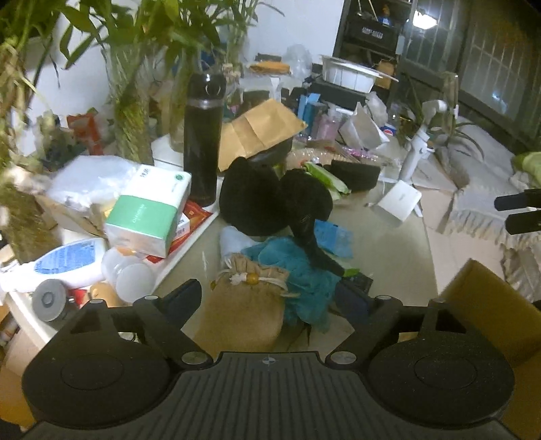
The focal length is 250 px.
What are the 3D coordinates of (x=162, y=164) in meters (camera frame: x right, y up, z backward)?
(-0.256, 0.147, -0.556)

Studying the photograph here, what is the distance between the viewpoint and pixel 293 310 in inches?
10.15

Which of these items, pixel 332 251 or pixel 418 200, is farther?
pixel 418 200

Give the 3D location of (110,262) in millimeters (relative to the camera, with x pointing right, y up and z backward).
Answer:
(-196, -47, -265)

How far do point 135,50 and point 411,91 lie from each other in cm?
180.4

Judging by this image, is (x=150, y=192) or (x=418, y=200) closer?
(x=150, y=192)

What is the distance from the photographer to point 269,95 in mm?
691

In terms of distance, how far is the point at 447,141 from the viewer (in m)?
1.521

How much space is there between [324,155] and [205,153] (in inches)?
15.13

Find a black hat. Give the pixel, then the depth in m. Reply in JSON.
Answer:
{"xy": [264, 200], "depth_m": 0.374}

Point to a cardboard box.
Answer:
(487,304)

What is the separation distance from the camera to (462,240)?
1.246m

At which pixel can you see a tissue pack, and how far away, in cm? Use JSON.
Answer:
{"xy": [148, 210], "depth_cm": 30.7}

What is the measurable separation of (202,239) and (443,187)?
1.436 metres

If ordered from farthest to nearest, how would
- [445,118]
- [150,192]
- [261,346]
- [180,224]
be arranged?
[445,118]
[180,224]
[150,192]
[261,346]

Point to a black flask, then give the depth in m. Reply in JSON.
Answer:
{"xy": [202, 135], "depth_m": 0.380}

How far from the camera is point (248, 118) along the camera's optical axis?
527 mm

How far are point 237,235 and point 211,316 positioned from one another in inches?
5.34

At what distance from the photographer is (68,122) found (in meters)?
0.542

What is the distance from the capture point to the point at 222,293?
0.247 m

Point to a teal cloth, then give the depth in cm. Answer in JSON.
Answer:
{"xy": [298, 270], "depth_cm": 26.5}

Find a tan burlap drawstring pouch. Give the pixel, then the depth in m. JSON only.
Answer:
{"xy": [243, 308], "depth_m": 0.237}

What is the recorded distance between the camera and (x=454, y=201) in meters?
1.160
